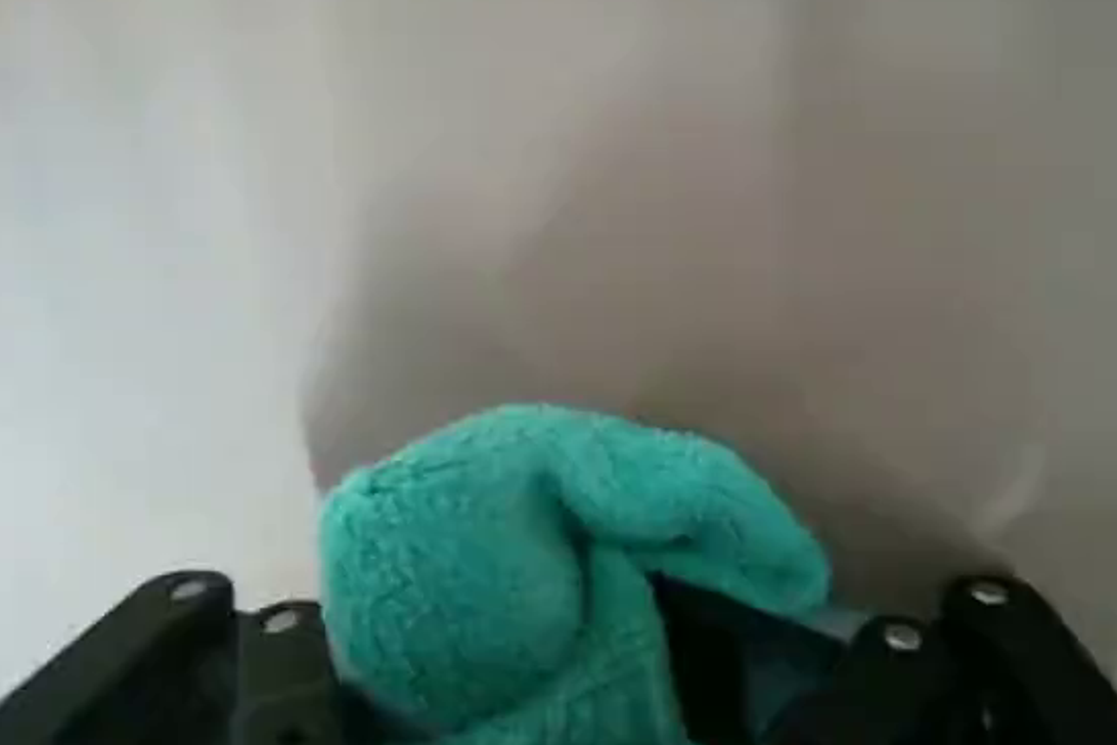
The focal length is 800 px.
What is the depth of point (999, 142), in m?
0.097
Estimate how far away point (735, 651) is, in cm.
10.5
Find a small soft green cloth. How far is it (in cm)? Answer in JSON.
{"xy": [494, 551], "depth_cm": 9.9}
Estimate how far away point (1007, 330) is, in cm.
10.6
